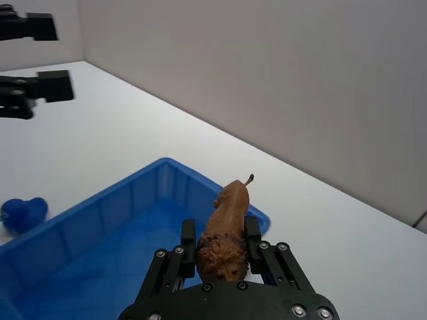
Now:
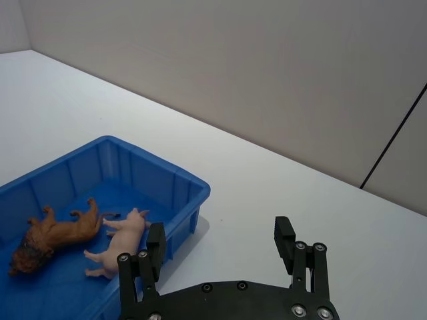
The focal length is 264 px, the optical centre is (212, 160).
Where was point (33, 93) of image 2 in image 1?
[88, 105]
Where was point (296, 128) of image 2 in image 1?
[346, 158]
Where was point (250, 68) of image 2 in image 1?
[303, 95]
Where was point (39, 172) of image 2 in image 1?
[108, 192]
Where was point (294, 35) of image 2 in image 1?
[354, 67]
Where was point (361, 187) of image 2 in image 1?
[412, 224]
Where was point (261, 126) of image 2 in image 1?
[308, 152]
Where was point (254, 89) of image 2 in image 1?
[305, 116]
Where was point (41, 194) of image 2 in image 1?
[107, 212]
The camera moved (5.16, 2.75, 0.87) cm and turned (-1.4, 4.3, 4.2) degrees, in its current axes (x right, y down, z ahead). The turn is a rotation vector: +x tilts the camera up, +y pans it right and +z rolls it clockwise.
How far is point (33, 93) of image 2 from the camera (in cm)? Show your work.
Same point in image 1: (88, 105)
Lens distortion: small
With the camera's turn undone = (88, 105) rotated by (1.4, -4.3, -4.2) degrees = (58, 106)
Parallax in x = 58 - 33 = 25 px
Pixels from centre = 58 - 212 = -154 px
Depth = (focal length · move right - pixels from centre · move ahead) / parallax = (264 · 5.16 - (-154) · 0.87) / 25 = (1362.24 - (-133.98)) / 25 = 1496.22 / 25 = 59.8 cm
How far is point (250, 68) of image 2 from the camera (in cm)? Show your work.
Same point in image 1: (303, 95)
Lens distortion: small
With the camera's turn undone = (303, 95) rotated by (1.4, -4.3, -4.2) degrees = (277, 84)
Parallax in x = 277 - 250 = 27 px
Pixels from centre = 277 - 212 = 65 px
Depth = (focal length · move right - pixels from centre · move ahead) / parallax = (264 · 5.16 - 65 · 0.87) / 27 = (1362.24 - 56.55) / 27 = 1305.69 / 27 = 48.4 cm
